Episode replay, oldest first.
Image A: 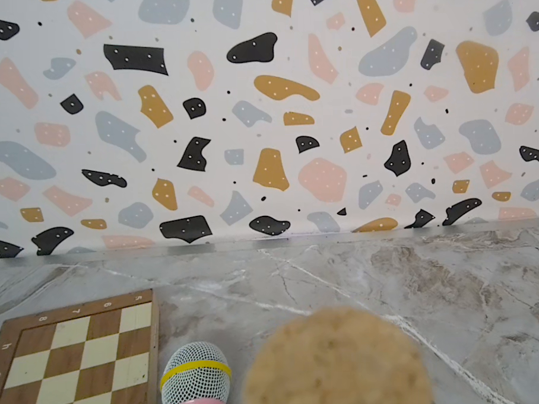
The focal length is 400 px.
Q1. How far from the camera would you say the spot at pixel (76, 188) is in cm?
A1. 47.7 cm.

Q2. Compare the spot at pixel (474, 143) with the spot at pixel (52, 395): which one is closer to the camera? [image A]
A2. The spot at pixel (52, 395).

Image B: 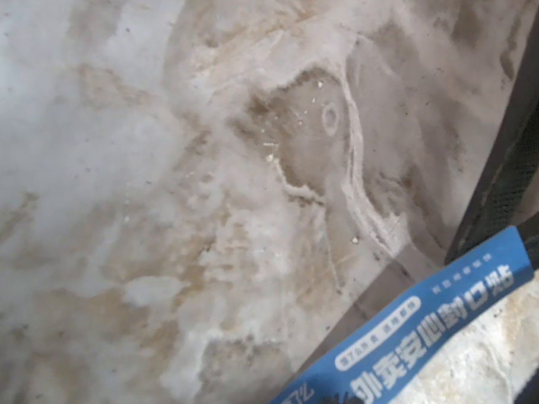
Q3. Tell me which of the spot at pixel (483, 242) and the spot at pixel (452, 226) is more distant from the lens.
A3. The spot at pixel (452, 226).

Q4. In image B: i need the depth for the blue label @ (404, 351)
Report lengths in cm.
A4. 9.5 cm.

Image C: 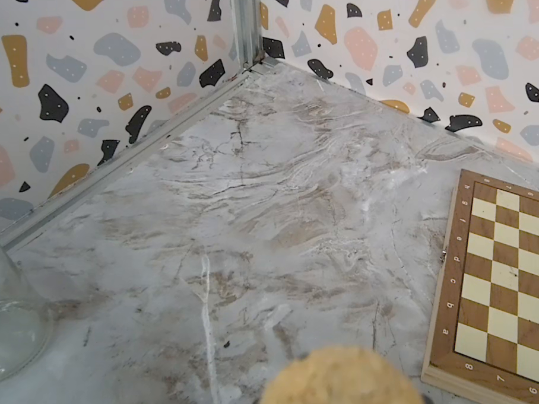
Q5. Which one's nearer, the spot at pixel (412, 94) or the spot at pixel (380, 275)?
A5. The spot at pixel (380, 275).

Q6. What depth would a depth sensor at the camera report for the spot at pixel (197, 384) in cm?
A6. 34.1 cm.

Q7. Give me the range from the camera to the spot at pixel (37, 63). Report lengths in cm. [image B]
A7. 11.8 cm.

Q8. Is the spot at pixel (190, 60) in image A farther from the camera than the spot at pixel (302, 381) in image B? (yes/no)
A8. Yes.

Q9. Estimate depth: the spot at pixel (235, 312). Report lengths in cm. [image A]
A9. 40.9 cm.

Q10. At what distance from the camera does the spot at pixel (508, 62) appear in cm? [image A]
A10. 37.8 cm.

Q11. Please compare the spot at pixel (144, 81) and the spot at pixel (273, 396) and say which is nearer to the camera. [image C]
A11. The spot at pixel (273, 396).

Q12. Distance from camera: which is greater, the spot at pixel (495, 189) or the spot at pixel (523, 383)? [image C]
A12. The spot at pixel (495, 189).

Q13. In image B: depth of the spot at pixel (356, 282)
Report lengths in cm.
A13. 10.8 cm.

